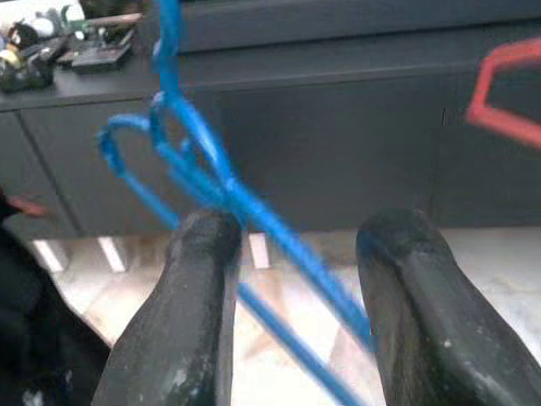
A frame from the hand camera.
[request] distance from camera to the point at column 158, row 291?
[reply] 6.8 cm
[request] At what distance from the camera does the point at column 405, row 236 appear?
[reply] 8.4 cm
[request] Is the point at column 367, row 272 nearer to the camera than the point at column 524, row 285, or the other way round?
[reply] the point at column 367, row 272
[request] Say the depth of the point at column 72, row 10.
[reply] 104.6 cm
